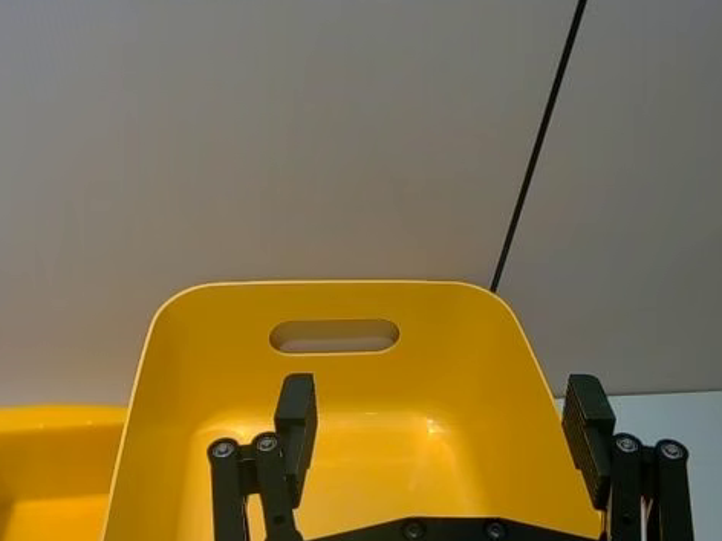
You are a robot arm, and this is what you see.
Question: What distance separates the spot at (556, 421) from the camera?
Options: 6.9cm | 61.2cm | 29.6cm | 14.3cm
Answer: 29.6cm

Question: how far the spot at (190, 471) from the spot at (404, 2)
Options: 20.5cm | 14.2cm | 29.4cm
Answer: 29.4cm

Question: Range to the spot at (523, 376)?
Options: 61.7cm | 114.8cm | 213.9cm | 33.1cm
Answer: 33.1cm

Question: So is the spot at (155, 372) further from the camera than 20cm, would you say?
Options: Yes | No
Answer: Yes

